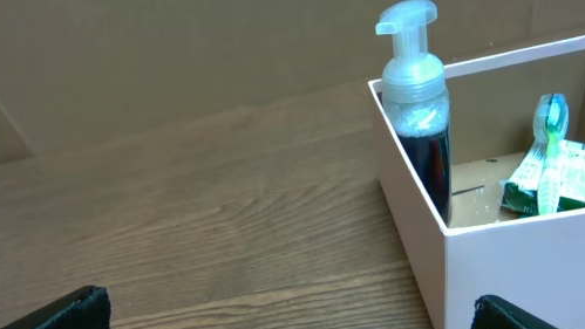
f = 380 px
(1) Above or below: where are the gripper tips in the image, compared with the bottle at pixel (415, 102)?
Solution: In the image, the gripper tips are below the bottle at pixel (415, 102).
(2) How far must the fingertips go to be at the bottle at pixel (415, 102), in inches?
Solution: About 7.8 inches straight-line.
